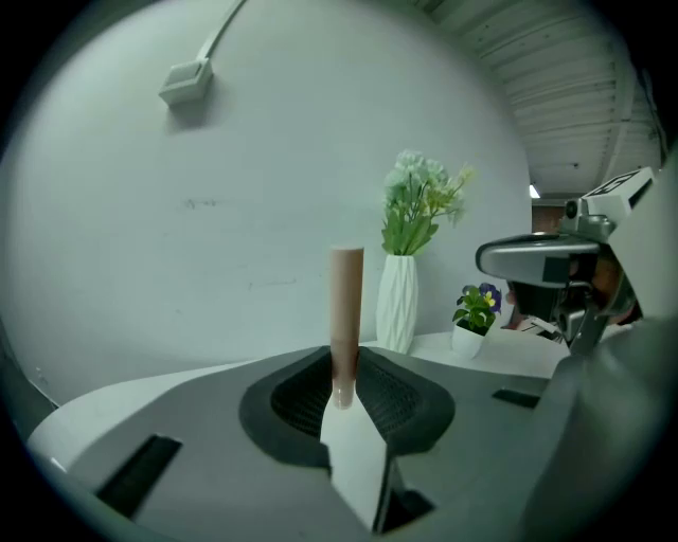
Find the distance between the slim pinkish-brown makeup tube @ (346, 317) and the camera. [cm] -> 8.7 cm.
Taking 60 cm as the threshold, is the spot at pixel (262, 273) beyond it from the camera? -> No.
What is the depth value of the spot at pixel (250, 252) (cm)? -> 25.9 cm.
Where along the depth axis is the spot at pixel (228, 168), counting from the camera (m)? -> 0.215 m.
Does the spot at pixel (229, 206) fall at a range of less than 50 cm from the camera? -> Yes.
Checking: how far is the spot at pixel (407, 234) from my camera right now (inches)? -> 9.1 in.
